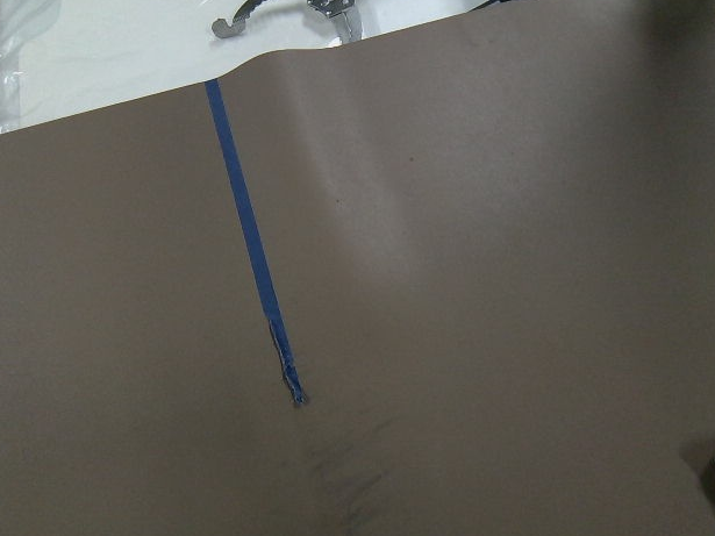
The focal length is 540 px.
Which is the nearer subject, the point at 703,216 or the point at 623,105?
the point at 703,216

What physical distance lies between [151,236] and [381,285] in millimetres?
159

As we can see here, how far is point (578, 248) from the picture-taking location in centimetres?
35.1

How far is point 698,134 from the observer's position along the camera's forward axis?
38.0cm

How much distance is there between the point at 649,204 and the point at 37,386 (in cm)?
40.8

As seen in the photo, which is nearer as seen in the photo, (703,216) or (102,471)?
(102,471)

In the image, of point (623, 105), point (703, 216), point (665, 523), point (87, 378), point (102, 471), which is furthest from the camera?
point (623, 105)

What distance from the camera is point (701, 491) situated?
29.4 cm

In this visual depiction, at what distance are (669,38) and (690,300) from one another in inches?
8.44

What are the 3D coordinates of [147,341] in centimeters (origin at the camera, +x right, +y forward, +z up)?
(-13.2, 33.8, -4.6)

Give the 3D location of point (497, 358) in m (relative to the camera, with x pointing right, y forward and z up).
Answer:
(0.084, 0.326, -0.055)

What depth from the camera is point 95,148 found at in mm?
394

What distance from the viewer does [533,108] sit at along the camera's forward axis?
15.51 inches

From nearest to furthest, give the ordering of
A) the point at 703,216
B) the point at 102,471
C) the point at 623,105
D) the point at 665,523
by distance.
the point at 665,523, the point at 102,471, the point at 703,216, the point at 623,105

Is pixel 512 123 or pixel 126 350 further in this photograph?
pixel 512 123

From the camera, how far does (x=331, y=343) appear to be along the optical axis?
0.333 m

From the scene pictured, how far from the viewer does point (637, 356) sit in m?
0.323

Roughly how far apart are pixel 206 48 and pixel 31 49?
18.8 cm

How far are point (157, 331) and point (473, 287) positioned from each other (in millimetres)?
202

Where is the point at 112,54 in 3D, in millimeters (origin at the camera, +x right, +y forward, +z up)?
(-256, 562, 224)

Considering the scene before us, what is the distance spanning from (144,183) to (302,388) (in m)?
0.186

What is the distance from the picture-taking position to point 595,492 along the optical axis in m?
0.296

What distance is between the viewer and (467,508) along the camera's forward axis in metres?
0.296
